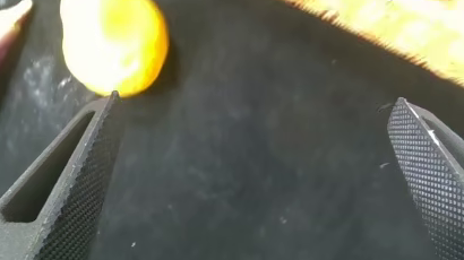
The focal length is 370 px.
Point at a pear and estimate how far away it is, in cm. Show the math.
Pixel: (114, 33)
Edges: (62, 33), (168, 33)
Size in the image = 168 - 62 = 106 px
True size ≈ 6.9 cm
Depth = focal length · true size / size in the image = 370 · 6.9 / 106 = 24.1 cm
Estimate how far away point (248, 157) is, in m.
0.262
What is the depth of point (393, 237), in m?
0.237
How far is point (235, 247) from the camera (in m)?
0.255
